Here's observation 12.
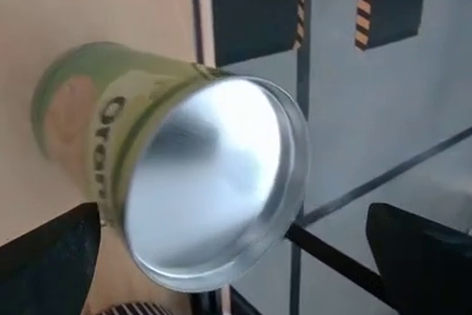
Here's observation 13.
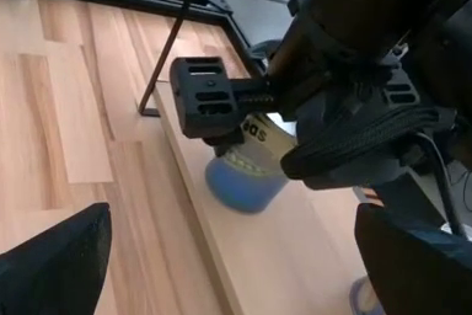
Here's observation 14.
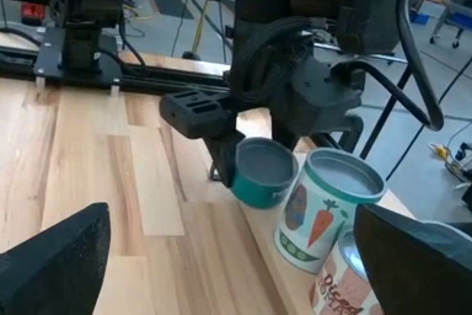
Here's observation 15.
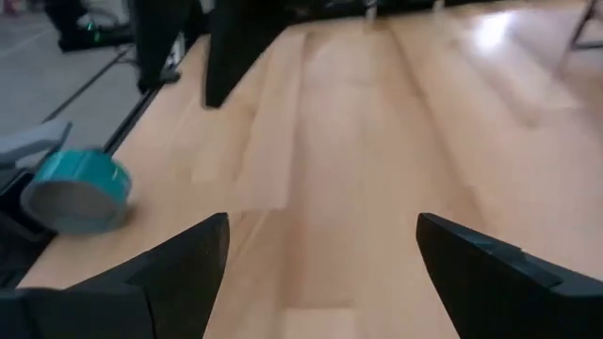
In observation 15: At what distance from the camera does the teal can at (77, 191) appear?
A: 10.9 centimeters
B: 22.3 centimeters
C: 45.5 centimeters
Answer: B
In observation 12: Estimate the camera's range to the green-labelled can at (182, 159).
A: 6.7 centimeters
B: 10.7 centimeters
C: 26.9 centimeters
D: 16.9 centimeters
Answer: B
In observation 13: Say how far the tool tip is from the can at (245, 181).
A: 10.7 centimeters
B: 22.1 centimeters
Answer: B
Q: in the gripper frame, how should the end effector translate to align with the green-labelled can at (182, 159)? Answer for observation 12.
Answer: left: 1.6 centimeters, up: 1.5 centimeters
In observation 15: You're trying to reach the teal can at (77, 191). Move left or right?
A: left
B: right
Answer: A
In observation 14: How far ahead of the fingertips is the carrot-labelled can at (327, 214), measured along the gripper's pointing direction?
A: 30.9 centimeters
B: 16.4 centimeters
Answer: B
